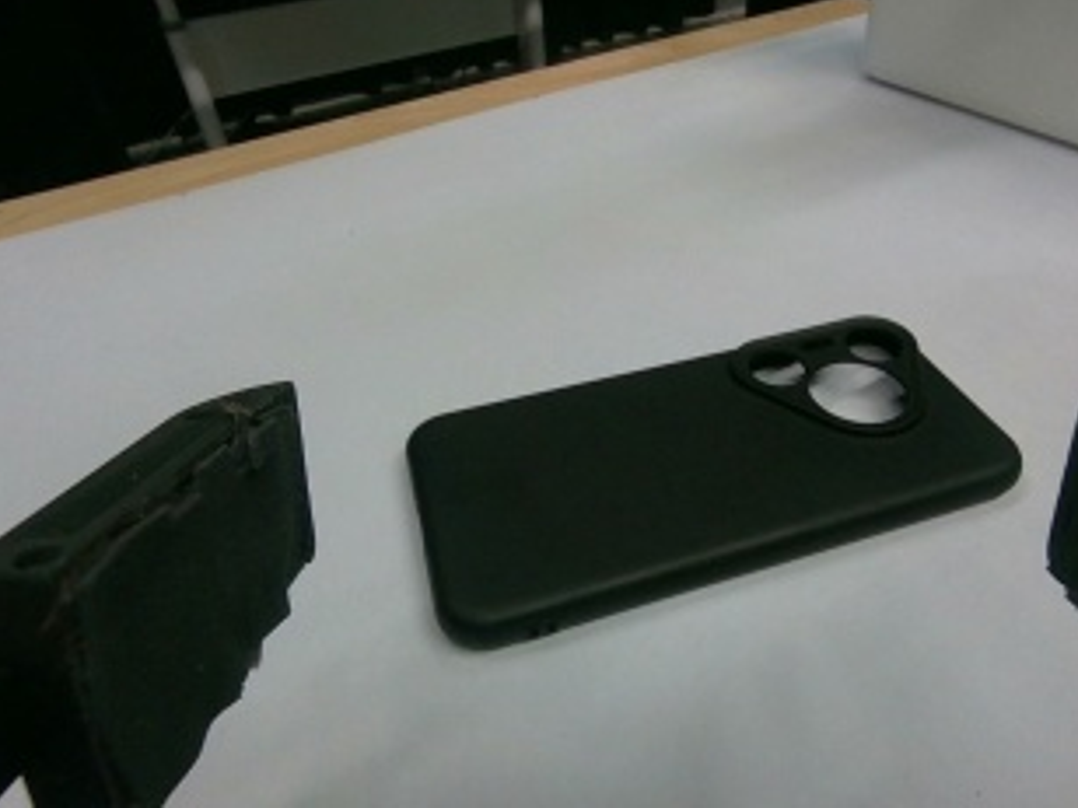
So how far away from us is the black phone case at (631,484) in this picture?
20.0 cm

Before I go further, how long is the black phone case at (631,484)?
16.0 cm

